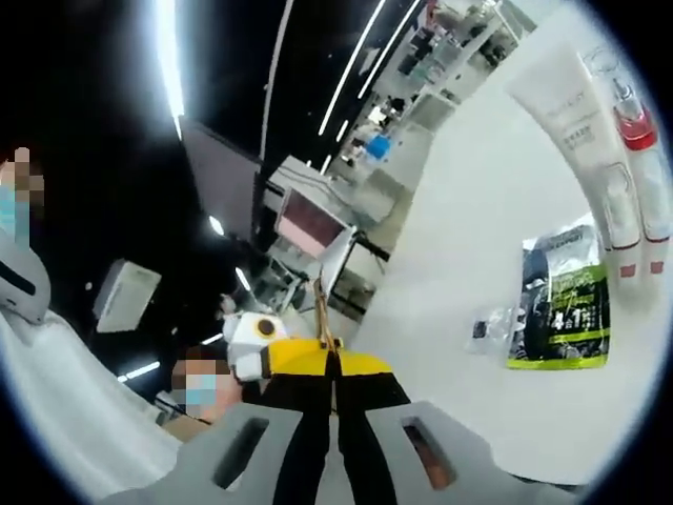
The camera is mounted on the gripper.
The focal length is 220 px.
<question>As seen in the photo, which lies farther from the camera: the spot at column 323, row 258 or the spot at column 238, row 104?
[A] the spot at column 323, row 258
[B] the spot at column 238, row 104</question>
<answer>[B] the spot at column 238, row 104</answer>
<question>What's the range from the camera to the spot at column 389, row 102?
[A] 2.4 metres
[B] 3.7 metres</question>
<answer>[B] 3.7 metres</answer>
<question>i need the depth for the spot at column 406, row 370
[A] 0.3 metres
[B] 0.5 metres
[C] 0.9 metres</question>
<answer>[A] 0.3 metres</answer>
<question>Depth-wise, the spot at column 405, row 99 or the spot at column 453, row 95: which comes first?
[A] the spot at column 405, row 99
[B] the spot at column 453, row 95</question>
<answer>[B] the spot at column 453, row 95</answer>
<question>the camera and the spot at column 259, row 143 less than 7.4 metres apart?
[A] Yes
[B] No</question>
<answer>[A] Yes</answer>
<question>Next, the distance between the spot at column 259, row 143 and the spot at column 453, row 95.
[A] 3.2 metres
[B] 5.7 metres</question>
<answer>[A] 3.2 metres</answer>
